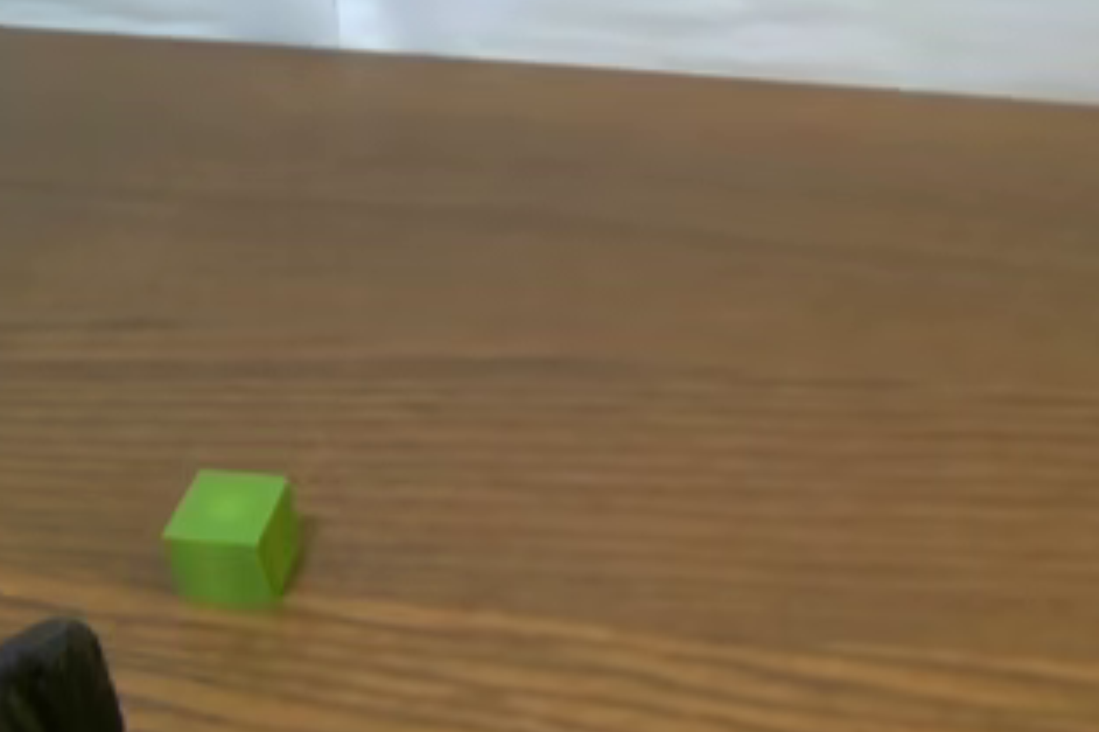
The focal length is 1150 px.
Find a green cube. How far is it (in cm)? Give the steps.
Pixel: (232, 541)
Edges: (166, 539), (302, 539)
Size in the image = 302 - 166 = 136 px
Actual size ≈ 3.7 cm
Distance from the camera = focal length × actual size / size in the image = 1150 × 3.7 / 136 = 31.3 cm
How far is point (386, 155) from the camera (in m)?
0.546
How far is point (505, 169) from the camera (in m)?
0.542
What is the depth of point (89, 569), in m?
0.329
